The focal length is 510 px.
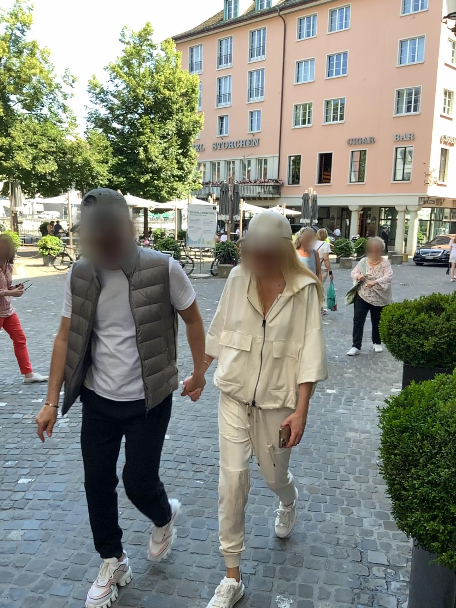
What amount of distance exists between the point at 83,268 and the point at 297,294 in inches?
34.8

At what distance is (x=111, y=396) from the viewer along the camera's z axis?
6.96 feet

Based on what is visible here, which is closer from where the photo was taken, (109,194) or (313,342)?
(109,194)

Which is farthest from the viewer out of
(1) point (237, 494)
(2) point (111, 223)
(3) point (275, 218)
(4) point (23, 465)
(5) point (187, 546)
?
(4) point (23, 465)

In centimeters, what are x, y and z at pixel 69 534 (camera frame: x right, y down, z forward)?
(-84, 122, 267)

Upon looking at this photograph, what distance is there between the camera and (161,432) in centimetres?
214

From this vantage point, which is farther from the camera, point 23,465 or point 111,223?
point 23,465

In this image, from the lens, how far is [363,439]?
154 inches

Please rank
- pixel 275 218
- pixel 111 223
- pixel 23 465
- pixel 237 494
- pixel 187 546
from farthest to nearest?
pixel 23 465, pixel 187 546, pixel 237 494, pixel 275 218, pixel 111 223

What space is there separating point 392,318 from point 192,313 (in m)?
2.40

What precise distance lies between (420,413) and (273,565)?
1.27 m

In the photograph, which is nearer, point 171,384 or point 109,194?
point 109,194

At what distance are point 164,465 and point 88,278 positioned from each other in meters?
1.82

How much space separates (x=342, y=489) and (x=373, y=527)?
0.43m

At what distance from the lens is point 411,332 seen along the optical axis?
3.86 metres

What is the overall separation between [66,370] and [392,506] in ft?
4.37

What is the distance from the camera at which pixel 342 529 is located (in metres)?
2.73

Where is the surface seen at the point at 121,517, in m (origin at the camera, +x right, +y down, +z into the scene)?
(-0.59, 1.18, 2.77)

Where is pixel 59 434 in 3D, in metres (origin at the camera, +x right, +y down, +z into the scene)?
(-1.33, 1.04, 3.98)

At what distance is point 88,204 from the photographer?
1818mm

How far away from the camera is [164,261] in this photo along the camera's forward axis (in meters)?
2.01

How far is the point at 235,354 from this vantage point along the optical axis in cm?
220

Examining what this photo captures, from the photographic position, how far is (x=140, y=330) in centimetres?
198
